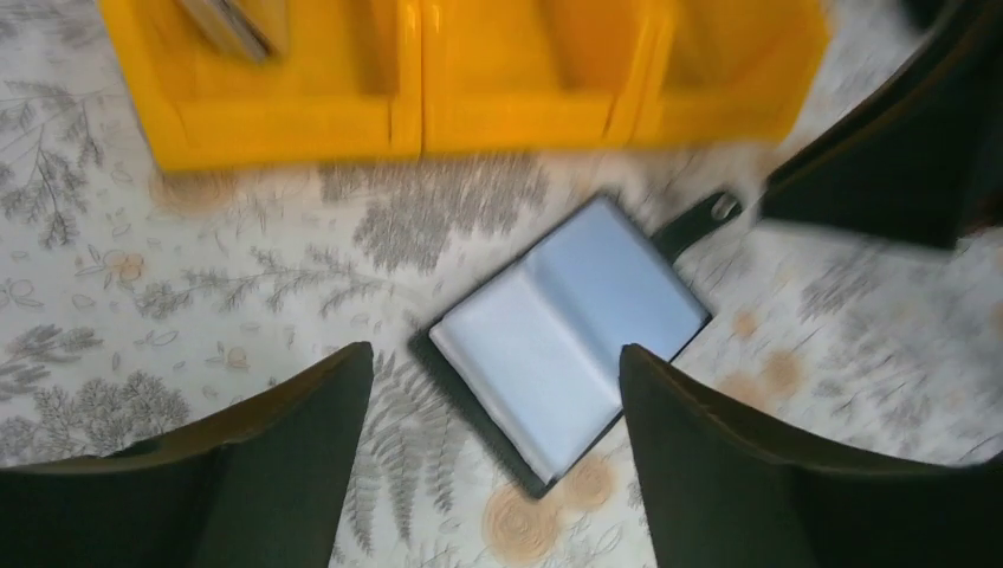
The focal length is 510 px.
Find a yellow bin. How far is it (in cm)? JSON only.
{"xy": [322, 105], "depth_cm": 23.8}
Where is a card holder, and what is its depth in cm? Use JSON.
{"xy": [719, 207], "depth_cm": 33.3}
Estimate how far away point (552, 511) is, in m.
0.26
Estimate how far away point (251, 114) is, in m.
0.23
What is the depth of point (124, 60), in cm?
20.4
